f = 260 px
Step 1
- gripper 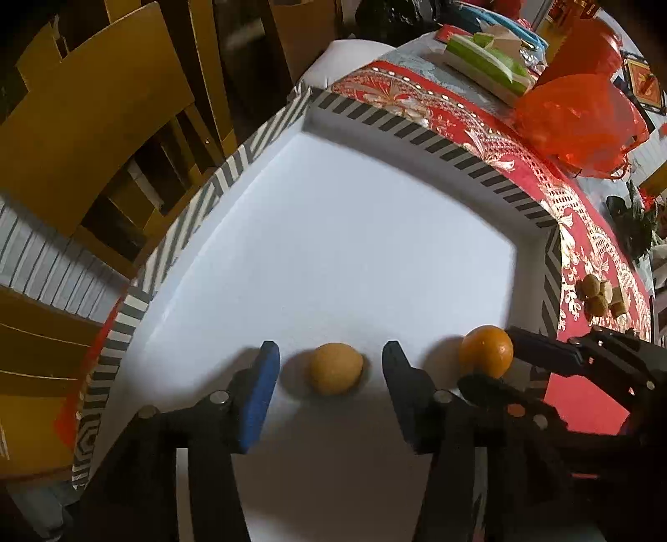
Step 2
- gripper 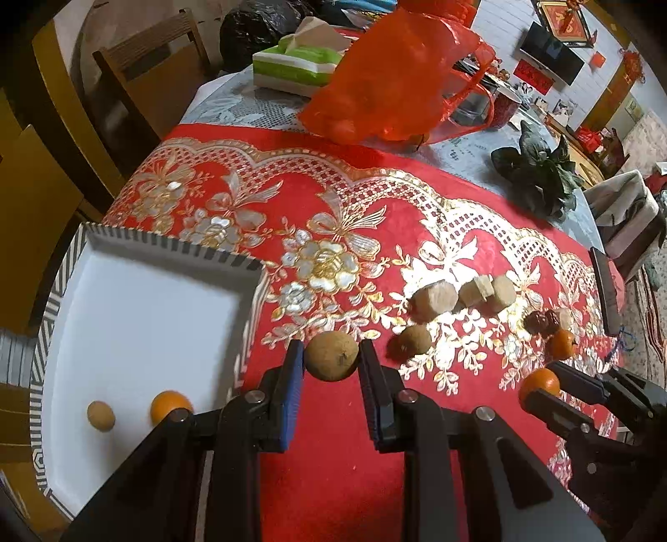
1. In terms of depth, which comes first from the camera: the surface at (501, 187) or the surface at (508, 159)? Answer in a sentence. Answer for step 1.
It looks like the surface at (501, 187) is nearer.
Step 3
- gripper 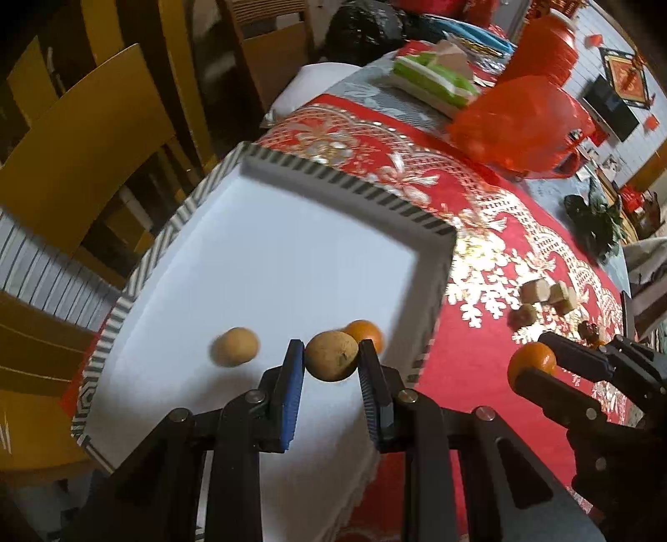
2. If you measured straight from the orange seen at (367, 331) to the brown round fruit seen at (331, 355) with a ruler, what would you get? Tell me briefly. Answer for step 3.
Estimated: 6.5 cm.
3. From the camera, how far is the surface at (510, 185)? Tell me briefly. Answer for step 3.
30.0 cm or so.
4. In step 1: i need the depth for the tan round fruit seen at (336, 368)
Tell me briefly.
10.7 cm.
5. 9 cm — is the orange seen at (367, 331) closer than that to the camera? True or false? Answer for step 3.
False.
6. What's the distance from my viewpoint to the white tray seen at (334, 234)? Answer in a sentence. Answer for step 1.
Its depth is about 15.2 cm.
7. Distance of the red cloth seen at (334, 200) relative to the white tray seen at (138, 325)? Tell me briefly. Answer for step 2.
About 21.6 cm.
